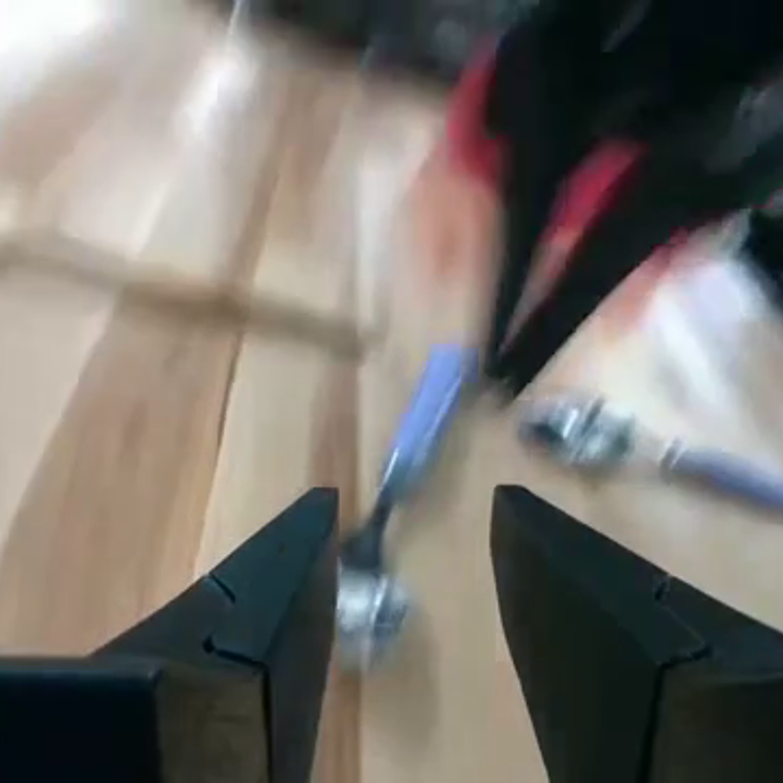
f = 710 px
1. Side offset from my fingertips to the lavender handle near (716,468)?
Right by 13.9 centimeters.
2. Going 10 centimeters along the direction the fingers point: short of the lavender handle near (716,468) still?
Yes.
